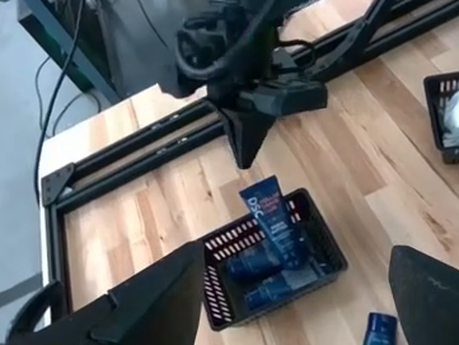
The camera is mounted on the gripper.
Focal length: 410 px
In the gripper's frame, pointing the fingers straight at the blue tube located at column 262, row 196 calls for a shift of 1.0 cm to the left and 9.5 cm down.
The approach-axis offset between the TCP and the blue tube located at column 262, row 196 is 32.2 cm.
